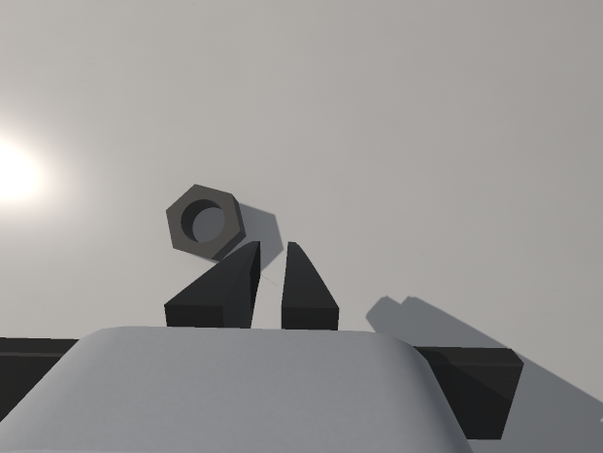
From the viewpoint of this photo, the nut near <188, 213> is 0.20 m away.
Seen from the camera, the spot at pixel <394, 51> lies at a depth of 0.23 m.
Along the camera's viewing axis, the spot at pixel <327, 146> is 0.22 m out.
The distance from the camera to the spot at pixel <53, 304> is 0.20 m.
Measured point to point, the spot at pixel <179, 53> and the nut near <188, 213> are 0.12 m apart.
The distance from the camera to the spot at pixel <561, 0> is 0.24 m.
